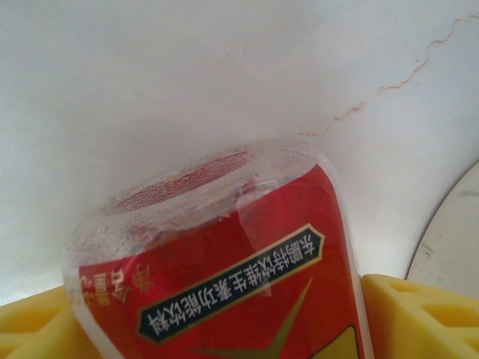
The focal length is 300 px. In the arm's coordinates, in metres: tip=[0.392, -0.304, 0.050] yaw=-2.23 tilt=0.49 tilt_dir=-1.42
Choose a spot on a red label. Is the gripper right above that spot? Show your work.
Red label: at (251, 283)
Where the gripper would land: (244, 288)
Gap right in the picture ≈ -0.008 m (measured in the arm's xy plane; from this camera angle, the point appears right of the landing spot)
Gap up in the picture ≈ 0.015 m
Picture right, in the arm's axes = (cos(yaw), sin(yaw)) = (cos(-2.23), sin(-2.23)) = (-0.612, -0.790)
Picture up, in the arm's axes = (-sin(yaw), cos(yaw)) = (0.790, -0.612)
Move = gap right × picture right + gap up × picture up = -0.008 × (-0.612, -0.790) + 0.015 × (0.790, -0.612) = (0.017, -0.003) m
Target = tip + move = (0.392, -0.304) + (0.017, -0.003) = (0.409, -0.307) m
Length of the move = √(0.017² + (-0.003)²) = 0.017 m
Lined up (within 0.02 m)? 0.017 < 0.02, so yes
